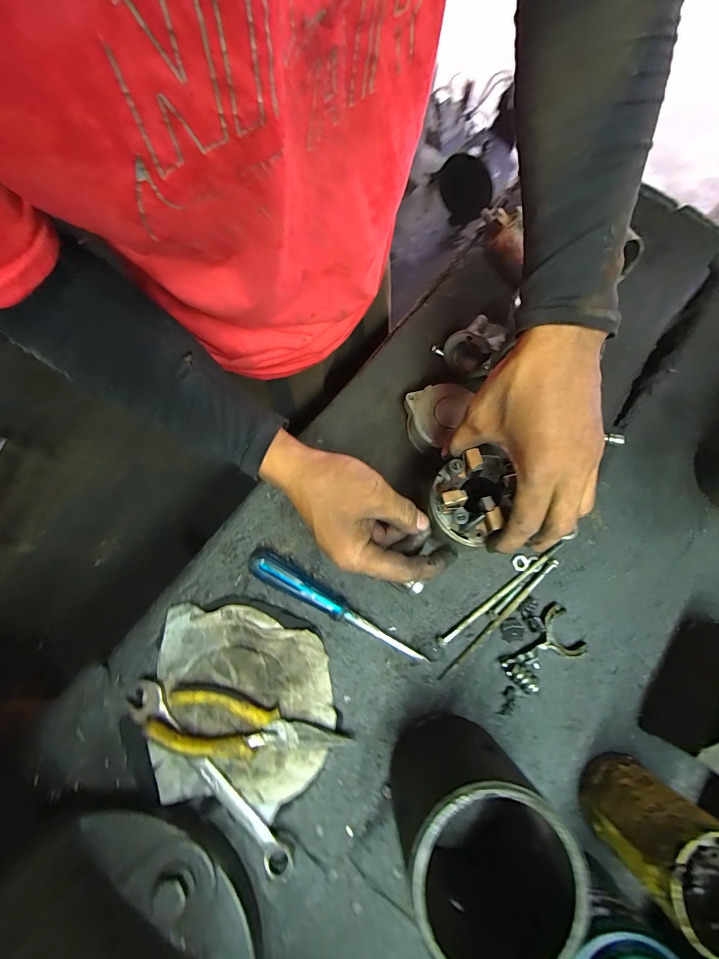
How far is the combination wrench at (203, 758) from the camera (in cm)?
33.9
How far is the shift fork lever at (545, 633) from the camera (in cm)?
37.9
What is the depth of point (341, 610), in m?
0.367
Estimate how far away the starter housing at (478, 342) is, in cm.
43.7
